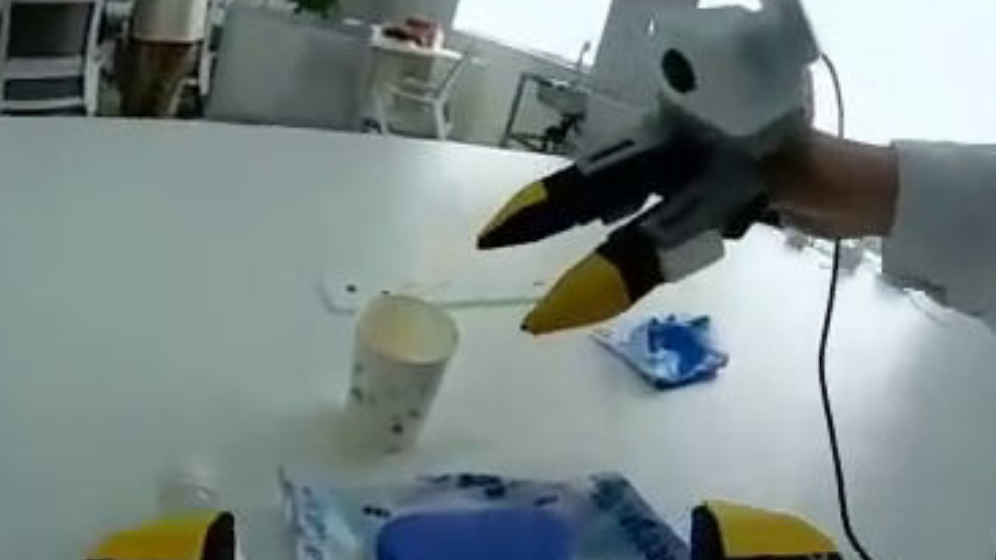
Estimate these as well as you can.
Query: Give your best guess for how wide the paper cup is.
Result: 5.6 centimetres
Query: Of the small blue wrapper and the paper cup, which is a longer way from the camera?
Result: The small blue wrapper
Query: Tell me the actual length of the paper cup.
Result: 10.5 centimetres
